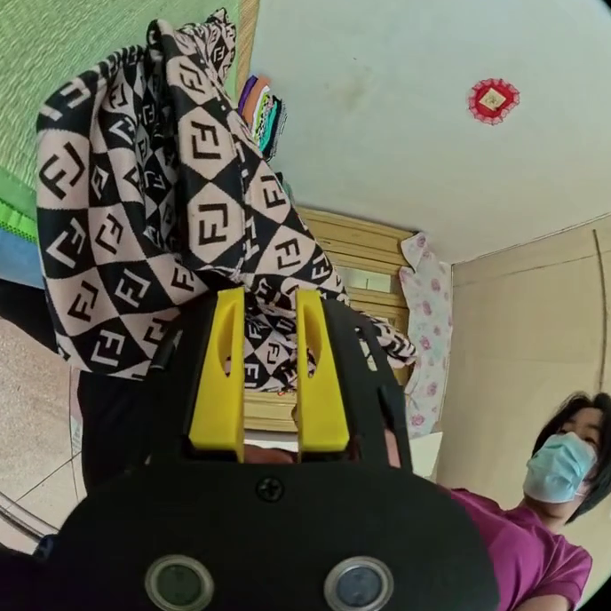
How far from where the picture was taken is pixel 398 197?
6.006 feet

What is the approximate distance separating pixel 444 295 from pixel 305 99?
2.09m

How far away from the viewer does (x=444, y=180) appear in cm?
151.4

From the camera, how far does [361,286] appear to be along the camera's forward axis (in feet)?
7.22

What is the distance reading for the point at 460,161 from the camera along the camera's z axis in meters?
1.28

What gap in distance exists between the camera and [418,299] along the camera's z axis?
7.247 ft

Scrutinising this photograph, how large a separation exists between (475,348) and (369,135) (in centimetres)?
246.1

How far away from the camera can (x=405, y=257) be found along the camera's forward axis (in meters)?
2.21

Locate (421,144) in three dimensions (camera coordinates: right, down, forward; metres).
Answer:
(0.715, -0.927, 1.226)

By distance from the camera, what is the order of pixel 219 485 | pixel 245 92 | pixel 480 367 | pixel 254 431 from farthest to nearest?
pixel 480 367
pixel 254 431
pixel 245 92
pixel 219 485

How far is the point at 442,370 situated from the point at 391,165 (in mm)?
1854

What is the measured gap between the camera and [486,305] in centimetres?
241.6

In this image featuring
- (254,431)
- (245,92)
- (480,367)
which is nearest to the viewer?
(245,92)

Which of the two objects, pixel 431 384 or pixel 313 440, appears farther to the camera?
pixel 431 384

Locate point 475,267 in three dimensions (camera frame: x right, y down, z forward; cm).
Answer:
(201.2, -42.2, 259.1)

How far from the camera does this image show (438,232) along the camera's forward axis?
226.7cm

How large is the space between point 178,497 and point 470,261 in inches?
132.91

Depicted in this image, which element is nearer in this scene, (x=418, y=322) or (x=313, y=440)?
(x=313, y=440)

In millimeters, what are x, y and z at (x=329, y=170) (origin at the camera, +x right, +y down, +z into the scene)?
(185, -923, 1595)

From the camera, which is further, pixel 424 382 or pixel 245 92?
pixel 424 382

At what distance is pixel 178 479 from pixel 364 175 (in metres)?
1.89

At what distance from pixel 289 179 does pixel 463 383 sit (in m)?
2.81

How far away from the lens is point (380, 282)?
7.382ft
